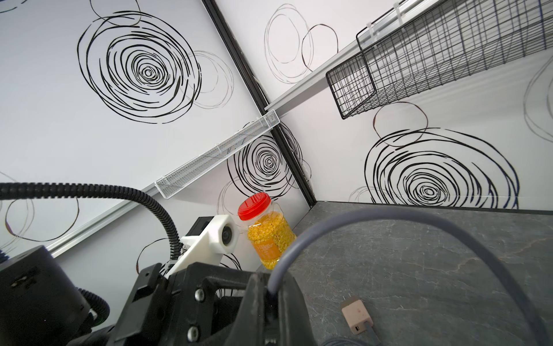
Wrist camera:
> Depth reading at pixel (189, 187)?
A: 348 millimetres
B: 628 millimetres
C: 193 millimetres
B
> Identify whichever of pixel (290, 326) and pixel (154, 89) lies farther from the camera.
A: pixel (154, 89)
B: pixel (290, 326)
A
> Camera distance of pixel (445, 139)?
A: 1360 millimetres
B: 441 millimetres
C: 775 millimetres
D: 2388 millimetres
B
